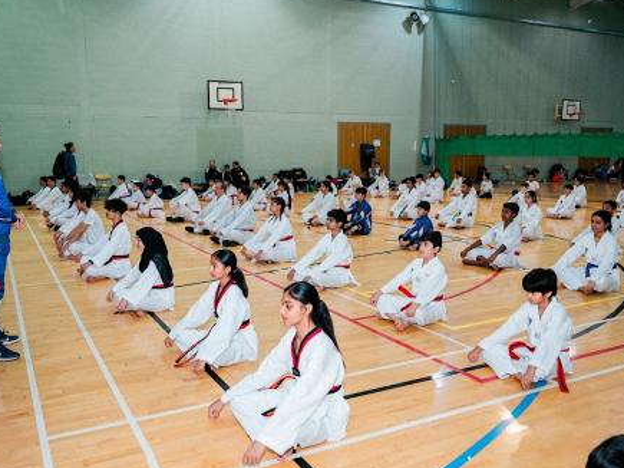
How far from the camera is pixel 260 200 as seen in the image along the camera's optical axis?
56.1ft

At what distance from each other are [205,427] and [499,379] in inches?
104

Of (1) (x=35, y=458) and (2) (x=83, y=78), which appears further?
(2) (x=83, y=78)

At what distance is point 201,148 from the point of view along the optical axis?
2125 centimetres

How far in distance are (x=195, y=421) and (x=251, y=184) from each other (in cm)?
1779

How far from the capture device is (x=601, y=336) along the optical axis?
6.14m

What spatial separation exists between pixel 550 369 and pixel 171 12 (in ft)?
63.1

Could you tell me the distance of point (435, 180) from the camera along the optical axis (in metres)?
20.4

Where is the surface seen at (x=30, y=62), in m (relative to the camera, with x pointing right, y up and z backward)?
(-9.20, 5.60, -18.01)

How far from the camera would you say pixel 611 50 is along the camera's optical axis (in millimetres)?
32307

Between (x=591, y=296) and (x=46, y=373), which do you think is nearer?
(x=46, y=373)

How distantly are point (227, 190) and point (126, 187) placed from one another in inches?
221

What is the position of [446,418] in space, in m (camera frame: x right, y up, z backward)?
(1.03, -1.41, -4.18)

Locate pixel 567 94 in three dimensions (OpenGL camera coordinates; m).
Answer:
(14.02, 7.66, -31.12)

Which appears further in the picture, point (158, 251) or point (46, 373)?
point (158, 251)

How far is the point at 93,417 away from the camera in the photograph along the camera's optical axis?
4.10 m

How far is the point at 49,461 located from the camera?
11.4 ft

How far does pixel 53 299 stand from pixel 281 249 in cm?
395

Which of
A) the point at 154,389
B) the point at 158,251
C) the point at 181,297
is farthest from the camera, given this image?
the point at 181,297

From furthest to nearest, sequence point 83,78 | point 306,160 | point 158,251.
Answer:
point 306,160, point 83,78, point 158,251

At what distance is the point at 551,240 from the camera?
41.8 feet

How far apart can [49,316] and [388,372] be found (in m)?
4.22

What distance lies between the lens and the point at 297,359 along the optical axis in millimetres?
3559
